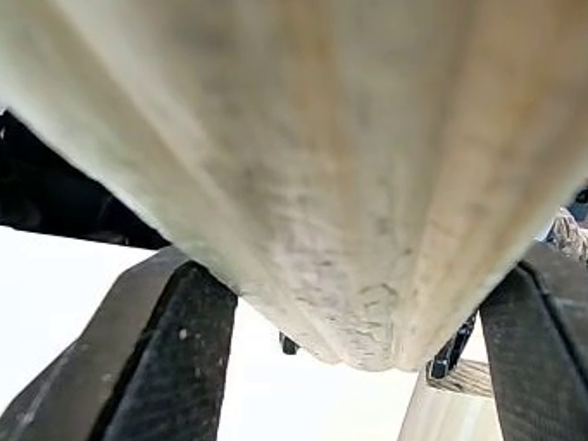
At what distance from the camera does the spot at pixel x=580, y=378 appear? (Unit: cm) 5.7 centimetres
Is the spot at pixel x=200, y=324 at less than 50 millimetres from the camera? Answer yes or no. no
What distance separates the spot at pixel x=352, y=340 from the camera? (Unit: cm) 9.6 centimetres
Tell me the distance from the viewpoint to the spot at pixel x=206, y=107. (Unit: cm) 4.9 centimetres
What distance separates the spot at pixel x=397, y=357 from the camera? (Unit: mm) 103 millimetres
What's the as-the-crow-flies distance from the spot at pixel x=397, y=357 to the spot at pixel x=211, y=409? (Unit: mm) 39 millimetres
